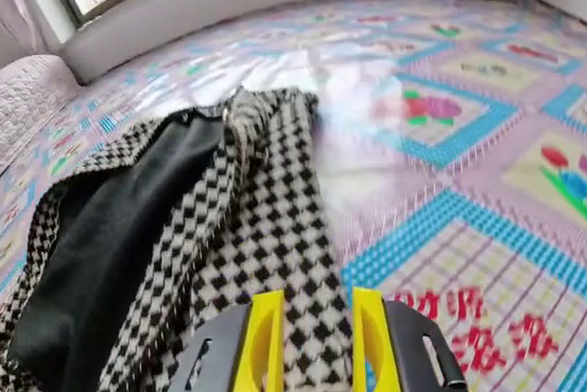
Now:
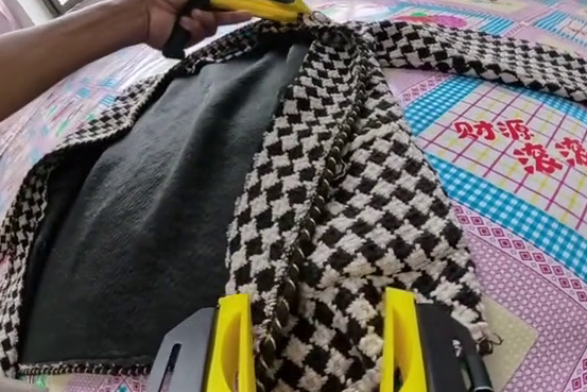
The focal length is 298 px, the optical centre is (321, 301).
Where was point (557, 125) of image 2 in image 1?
[523, 293]
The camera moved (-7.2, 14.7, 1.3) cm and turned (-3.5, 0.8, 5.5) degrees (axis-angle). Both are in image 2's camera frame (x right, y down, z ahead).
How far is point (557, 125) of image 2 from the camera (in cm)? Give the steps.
Match in image 1: (523, 293)
Lens distortion: too large to triangulate
Depth by eye ≈ 22.7 cm
